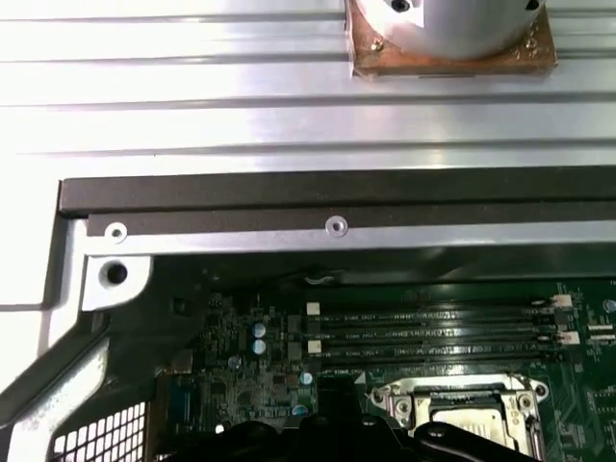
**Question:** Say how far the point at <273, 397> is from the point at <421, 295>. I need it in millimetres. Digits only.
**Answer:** 105

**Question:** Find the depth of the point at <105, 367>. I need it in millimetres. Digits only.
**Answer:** 94

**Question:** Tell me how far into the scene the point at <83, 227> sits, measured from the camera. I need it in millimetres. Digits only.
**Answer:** 87

